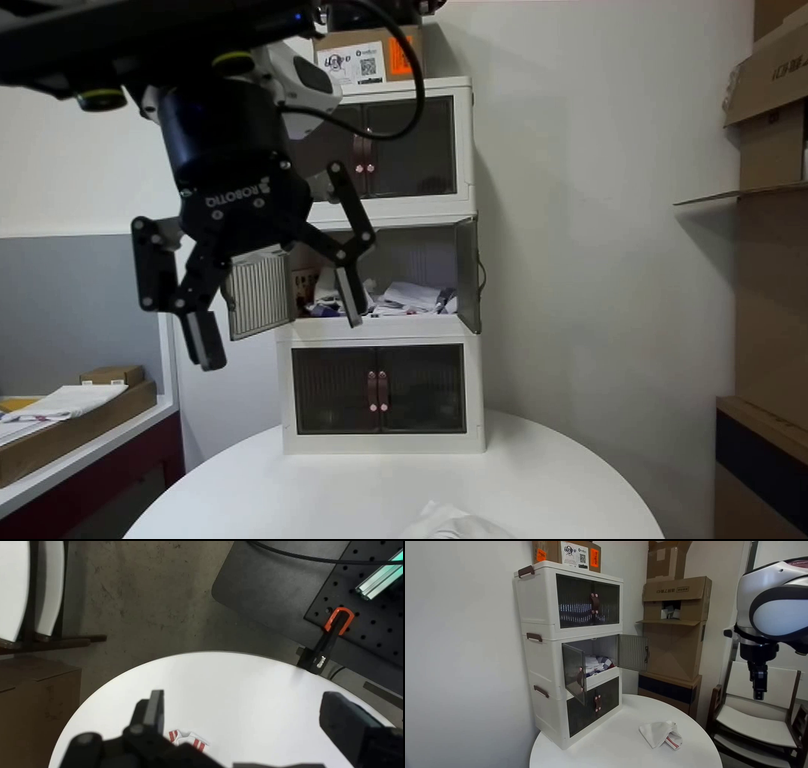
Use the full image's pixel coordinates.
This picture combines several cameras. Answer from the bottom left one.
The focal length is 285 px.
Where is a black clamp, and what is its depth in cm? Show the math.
Pixel: (315, 659)
Endpoints: (307, 670), (343, 607)
Span in the image = √((343 − 307)² + (670 − 607)²) = 73 px
Real span ≈ 11.9 cm
Depth = focal length × real span / span in the image = 285 × 11.9 / 73 = 46.5 cm
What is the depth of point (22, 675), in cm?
137.6
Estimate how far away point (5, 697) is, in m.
1.169
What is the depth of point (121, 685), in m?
0.641
